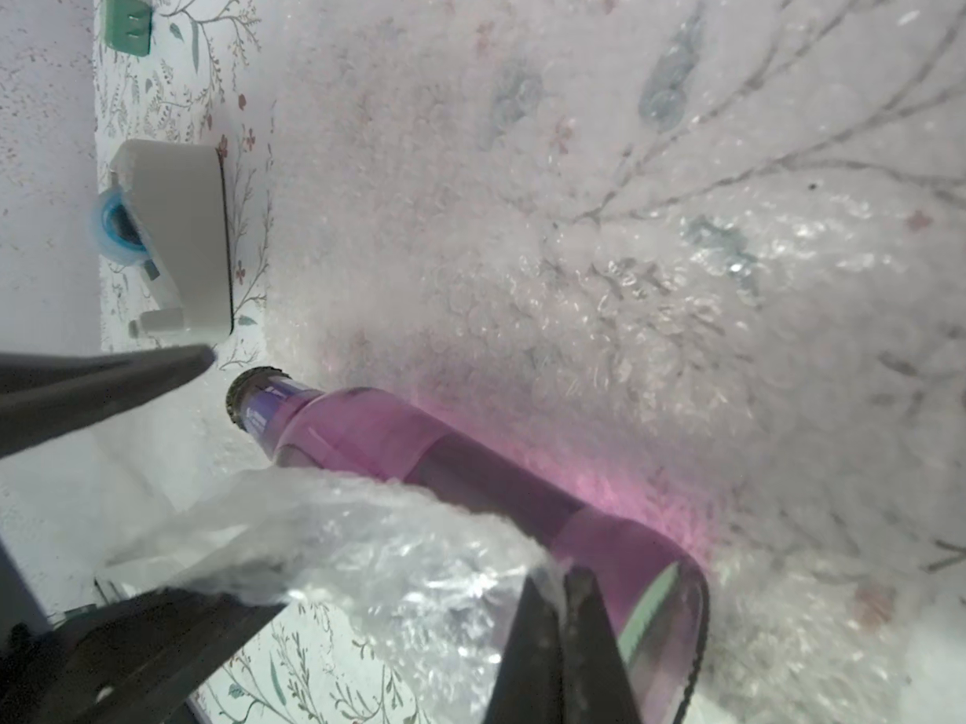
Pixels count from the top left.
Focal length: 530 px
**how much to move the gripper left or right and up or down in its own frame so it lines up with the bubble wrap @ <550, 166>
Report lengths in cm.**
Move 0.5 cm left and 5.0 cm up.

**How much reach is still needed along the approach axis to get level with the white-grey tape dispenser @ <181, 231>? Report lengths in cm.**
23.9 cm forward.

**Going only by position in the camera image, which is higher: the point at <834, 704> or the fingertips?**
The fingertips are higher in the camera image.

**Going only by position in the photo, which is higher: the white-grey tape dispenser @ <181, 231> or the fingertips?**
In the photo, the white-grey tape dispenser @ <181, 231> appears higher than the fingertips.

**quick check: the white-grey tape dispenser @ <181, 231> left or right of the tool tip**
Left!

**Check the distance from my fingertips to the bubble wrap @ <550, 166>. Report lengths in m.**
Distance is 0.113 m.

